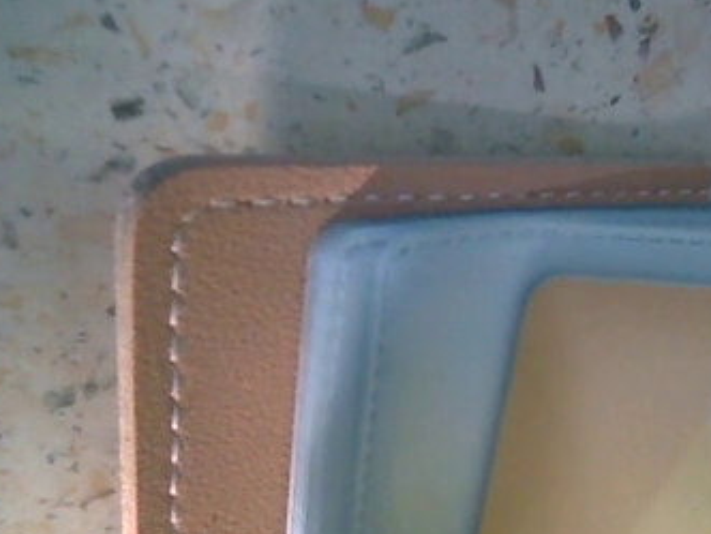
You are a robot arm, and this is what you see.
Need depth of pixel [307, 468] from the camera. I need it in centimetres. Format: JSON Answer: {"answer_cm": 7.5}
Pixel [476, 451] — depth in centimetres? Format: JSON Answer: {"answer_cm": 8.0}
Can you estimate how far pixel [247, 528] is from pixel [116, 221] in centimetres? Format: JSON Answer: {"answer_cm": 3.1}
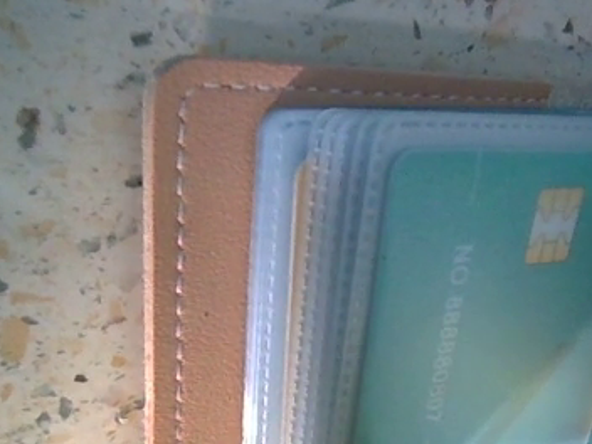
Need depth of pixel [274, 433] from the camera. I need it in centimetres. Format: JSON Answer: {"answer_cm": 8.8}
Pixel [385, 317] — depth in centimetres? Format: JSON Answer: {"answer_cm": 8.1}
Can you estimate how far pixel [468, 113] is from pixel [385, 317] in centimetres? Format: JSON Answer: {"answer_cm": 2.7}
